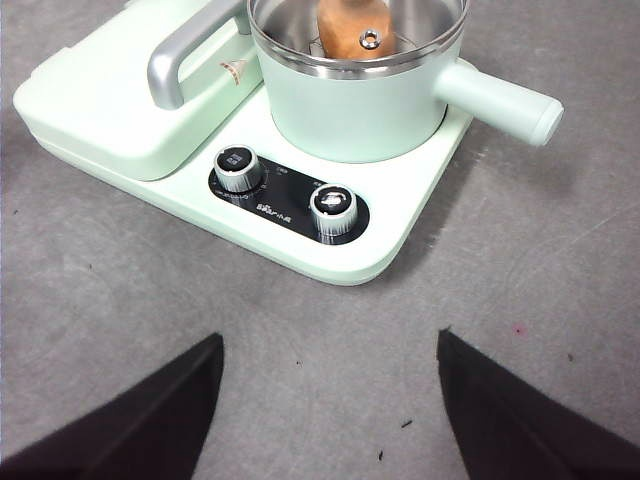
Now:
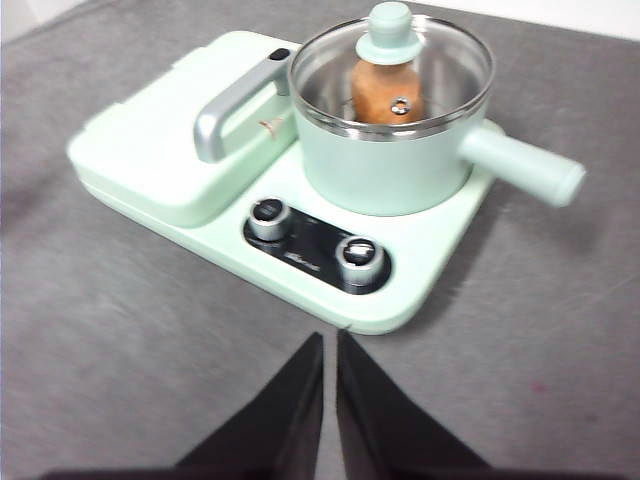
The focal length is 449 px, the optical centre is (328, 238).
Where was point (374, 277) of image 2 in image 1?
[349, 226]
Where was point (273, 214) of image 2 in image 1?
[240, 164]
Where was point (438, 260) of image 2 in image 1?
[415, 206]
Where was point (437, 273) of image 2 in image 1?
[414, 220]
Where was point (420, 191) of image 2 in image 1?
[395, 135]
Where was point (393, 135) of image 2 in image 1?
[364, 72]
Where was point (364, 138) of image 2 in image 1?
[334, 76]
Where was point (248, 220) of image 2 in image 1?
[213, 171]
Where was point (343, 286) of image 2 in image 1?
[318, 237]
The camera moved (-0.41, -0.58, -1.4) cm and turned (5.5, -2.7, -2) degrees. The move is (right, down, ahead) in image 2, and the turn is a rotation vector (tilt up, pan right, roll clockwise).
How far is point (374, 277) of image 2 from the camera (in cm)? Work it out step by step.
In image 1: (349, 226)
Lens distortion: small
With the camera's turn undone = (349, 226) rotated by (-5.5, 2.7, 2) degrees = (370, 270)
Parallax in y = 270 − 277 = -7 px, too small to triangulate
Depth by eye ≈ 33.3 cm
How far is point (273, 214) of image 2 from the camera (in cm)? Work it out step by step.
In image 1: (240, 164)
Lens distortion: small
With the camera's turn undone = (240, 164) rotated by (-5.5, 2.7, 2) degrees = (264, 206)
Parallax in x = 264 − 273 = -9 px, too small to triangulate
Depth by eye ≈ 36.2 cm
